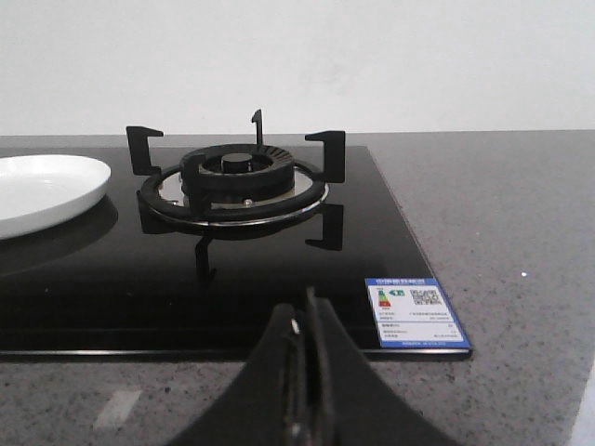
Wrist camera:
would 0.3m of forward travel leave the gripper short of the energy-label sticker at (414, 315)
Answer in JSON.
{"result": false}
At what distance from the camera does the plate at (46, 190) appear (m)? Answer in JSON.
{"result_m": 0.450}
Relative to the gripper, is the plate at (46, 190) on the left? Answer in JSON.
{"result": true}
